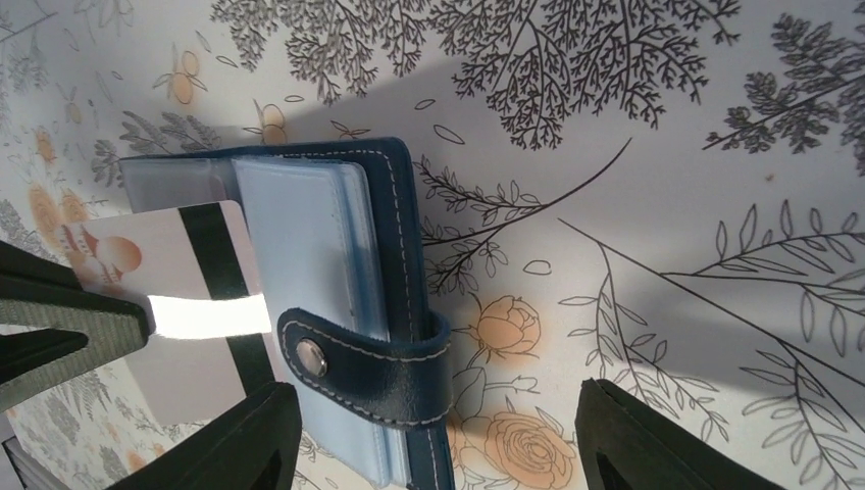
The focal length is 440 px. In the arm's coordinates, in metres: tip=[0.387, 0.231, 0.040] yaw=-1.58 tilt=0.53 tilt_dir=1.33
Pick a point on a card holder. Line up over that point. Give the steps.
Card holder: at (386, 380)
Where the gripper would land: (443, 404)
Gap right in the image ≈ -0.011 m
Gap up in the image ≈ 0.006 m
Image right, in the arm's axes = (cos(yaw), sin(yaw)) = (cos(-1.58), sin(-1.58)) = (-0.009, -1.000)
Image up, in the arm's axes = (-sin(yaw), cos(yaw)) = (1.000, -0.009)
Move = gap right × image right + gap up × image up = -0.011 × (-0.009, -1.000) + 0.006 × (1.000, -0.009) = (0.006, 0.011) m
Goal = tip + move = (0.387, 0.231) + (0.006, 0.011) = (0.393, 0.242) m
Length of the move = √(0.006² + 0.011²) = 0.013 m
Lined up before moving (within 0.02 m)? 0.013 < 0.02, so yes
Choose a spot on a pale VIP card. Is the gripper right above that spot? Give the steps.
Pale VIP card: at (136, 262)
Where the gripper would land: (443, 404)
Gap right in the image ≈ -0.109 m
Gap up in the image ≈ 0.016 m
Image right, in the arm's axes = (cos(yaw), sin(yaw)) = (cos(-1.58), sin(-1.58)) = (-0.009, -1.000)
Image up, in the arm's axes = (-sin(yaw), cos(yaw)) = (1.000, -0.009)
Move = gap right × image right + gap up × image up = -0.109 × (-0.009, -1.000) + 0.016 × (1.000, -0.009) = (0.017, 0.109) m
Goal = tip + move = (0.387, 0.231) + (0.017, 0.109) = (0.404, 0.340) m
Length of the move = √(0.017² + 0.109²) = 0.110 m
Lined up (within 0.02 m)? 0.110 ≥ 0.02, so no
